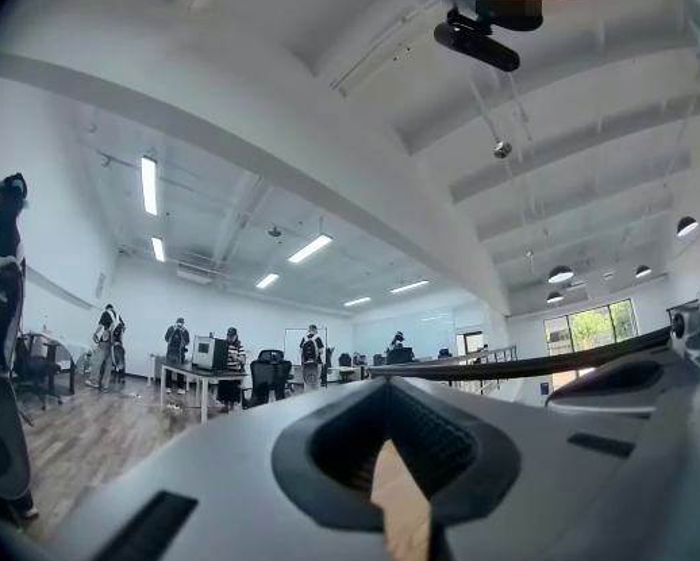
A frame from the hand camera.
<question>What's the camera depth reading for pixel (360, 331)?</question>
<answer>650 cm</answer>
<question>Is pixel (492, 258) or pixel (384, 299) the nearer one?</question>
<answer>pixel (492, 258)</answer>
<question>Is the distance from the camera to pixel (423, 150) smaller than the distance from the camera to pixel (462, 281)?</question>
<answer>yes</answer>
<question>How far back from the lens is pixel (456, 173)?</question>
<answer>278 cm</answer>
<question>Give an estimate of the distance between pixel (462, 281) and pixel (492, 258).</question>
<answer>294 cm</answer>
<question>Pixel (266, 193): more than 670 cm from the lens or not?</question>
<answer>no</answer>
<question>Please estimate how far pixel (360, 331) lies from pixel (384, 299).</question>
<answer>132 cm</answer>
